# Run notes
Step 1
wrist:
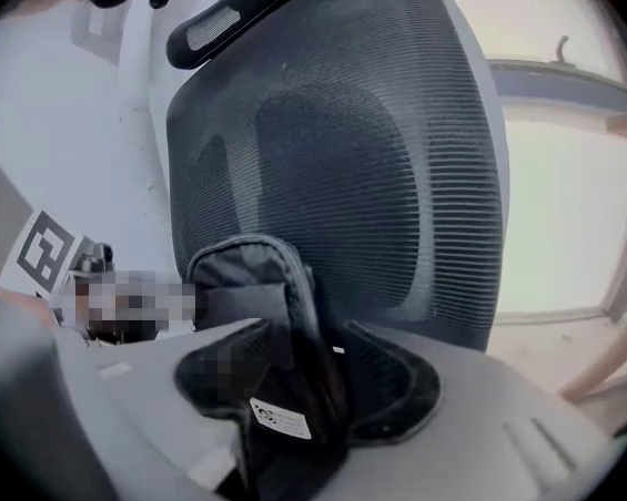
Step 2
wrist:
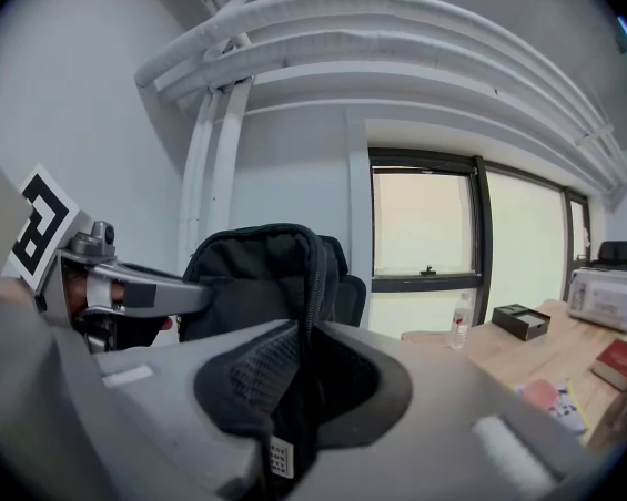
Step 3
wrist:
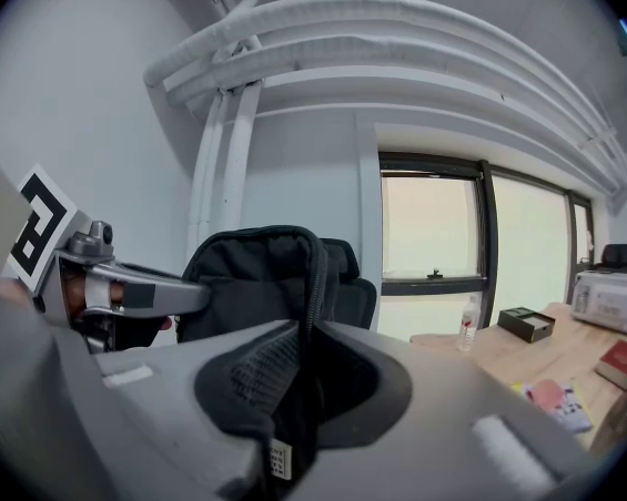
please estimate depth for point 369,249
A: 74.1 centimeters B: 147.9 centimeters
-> A
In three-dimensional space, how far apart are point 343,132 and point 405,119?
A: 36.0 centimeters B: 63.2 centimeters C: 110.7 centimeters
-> A
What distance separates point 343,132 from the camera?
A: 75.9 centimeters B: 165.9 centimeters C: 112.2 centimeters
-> A
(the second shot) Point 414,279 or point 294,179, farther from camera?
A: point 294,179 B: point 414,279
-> B
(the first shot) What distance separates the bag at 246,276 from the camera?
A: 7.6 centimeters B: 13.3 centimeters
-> B
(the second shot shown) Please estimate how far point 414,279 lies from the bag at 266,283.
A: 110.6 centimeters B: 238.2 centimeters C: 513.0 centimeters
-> A
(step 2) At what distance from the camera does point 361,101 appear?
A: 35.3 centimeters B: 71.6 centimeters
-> B
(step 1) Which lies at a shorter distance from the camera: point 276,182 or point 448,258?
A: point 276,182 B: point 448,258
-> B
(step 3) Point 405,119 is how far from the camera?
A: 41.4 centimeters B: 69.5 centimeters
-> B
